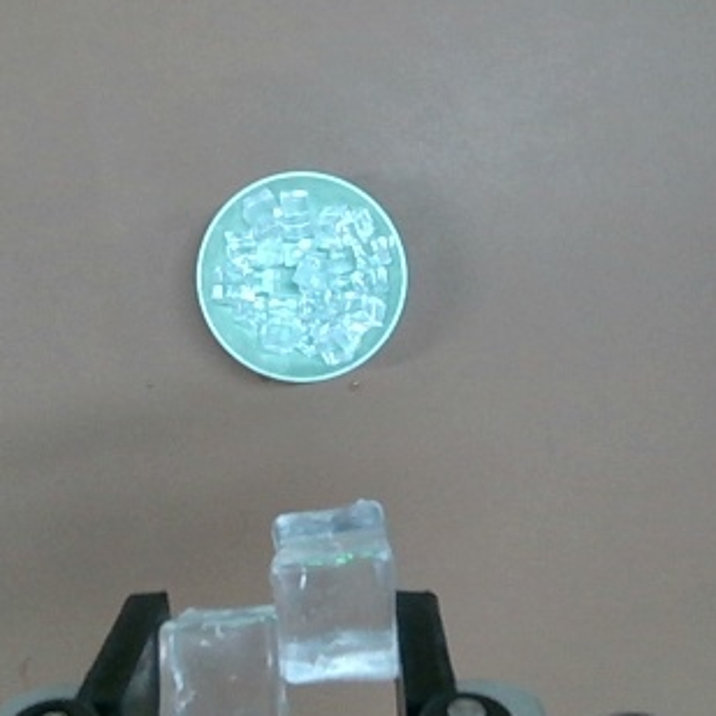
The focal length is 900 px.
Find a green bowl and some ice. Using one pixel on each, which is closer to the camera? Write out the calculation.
Green bowl: at (300, 367), depth ≈ 59.7 cm
Ice: at (223, 696), depth ≈ 15.6 cm
Depths: 15.6 < 59.7
Answer: ice
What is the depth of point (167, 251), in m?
0.626
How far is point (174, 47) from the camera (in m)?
0.615
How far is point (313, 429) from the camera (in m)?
0.636
